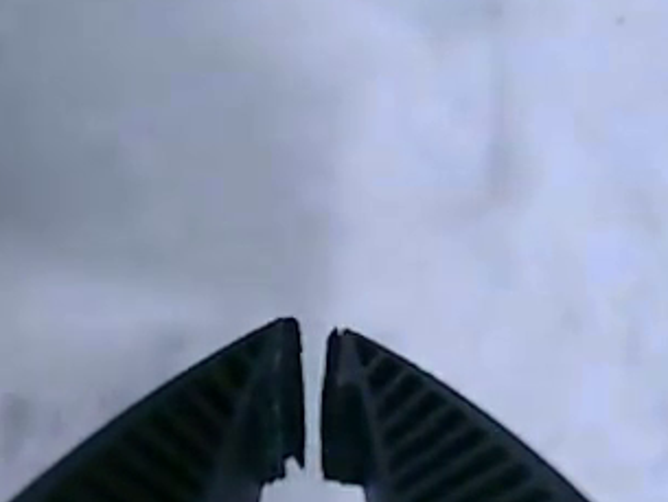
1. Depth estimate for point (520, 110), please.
12.4 centimeters.
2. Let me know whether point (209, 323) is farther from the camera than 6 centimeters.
Yes.
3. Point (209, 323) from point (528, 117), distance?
5.3 centimeters.
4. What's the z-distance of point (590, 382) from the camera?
14.3 centimeters.
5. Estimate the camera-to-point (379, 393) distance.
11.6 centimeters.
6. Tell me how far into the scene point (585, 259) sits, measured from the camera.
13.3 centimeters.
